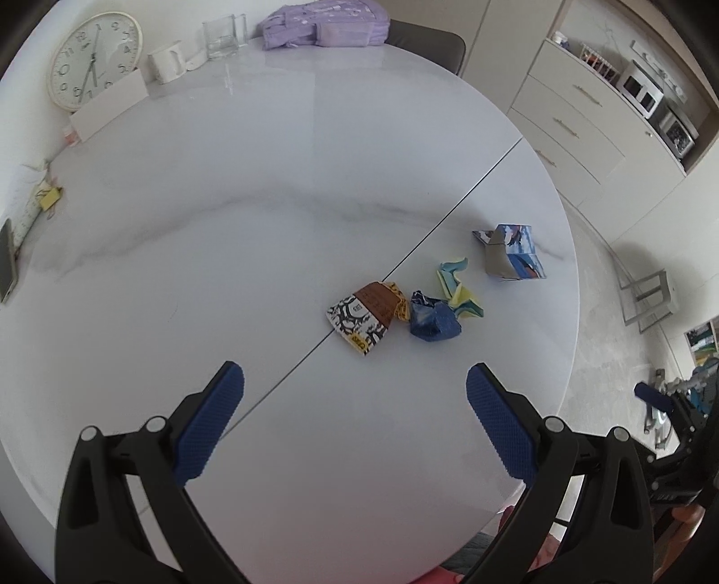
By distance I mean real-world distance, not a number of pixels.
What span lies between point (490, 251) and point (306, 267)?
18.5cm

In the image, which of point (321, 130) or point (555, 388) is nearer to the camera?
point (555, 388)

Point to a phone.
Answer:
[6, 265]

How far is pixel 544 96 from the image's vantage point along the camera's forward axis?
105.8 centimetres

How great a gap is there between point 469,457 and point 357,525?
0.370 feet

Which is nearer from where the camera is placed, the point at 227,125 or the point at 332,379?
the point at 332,379

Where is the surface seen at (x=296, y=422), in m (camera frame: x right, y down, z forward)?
(-0.045, 0.101, 0.197)

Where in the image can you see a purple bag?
(322, 24)

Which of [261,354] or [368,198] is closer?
[261,354]

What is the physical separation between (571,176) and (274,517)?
213.4 centimetres

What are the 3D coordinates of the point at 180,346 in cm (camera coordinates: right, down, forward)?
(-15.3, 4.7, 20.7)

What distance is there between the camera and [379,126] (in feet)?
1.13

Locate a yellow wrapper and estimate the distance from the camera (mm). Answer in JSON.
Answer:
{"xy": [456, 288], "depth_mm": 222}

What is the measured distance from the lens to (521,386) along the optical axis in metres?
0.23

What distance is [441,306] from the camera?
0.721 ft

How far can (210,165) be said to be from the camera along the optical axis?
0.29 metres

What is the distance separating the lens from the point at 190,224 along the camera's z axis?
25.3cm

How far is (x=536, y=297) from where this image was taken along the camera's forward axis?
26.5 cm

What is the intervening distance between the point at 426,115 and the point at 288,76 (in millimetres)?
273

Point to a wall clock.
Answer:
(91,59)

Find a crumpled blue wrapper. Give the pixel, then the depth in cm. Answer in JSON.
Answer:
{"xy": [433, 320], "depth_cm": 21.1}

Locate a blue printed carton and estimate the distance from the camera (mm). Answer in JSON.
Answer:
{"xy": [511, 253], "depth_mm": 235}

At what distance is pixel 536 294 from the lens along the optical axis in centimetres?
26.6
